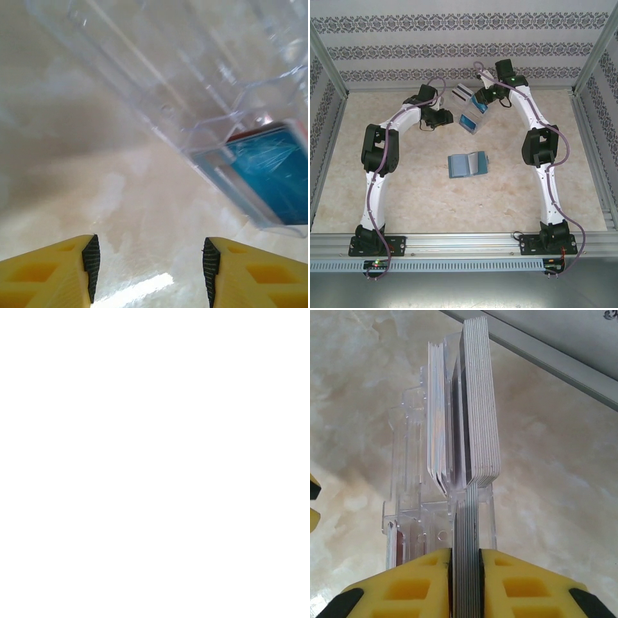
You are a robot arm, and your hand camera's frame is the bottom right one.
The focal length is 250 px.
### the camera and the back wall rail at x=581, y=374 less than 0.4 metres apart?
Yes

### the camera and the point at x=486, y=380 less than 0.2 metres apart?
Yes

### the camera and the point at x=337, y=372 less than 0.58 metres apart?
Yes

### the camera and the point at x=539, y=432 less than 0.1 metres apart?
No

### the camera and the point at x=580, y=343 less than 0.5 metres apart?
Yes

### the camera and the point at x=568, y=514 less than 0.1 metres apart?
No

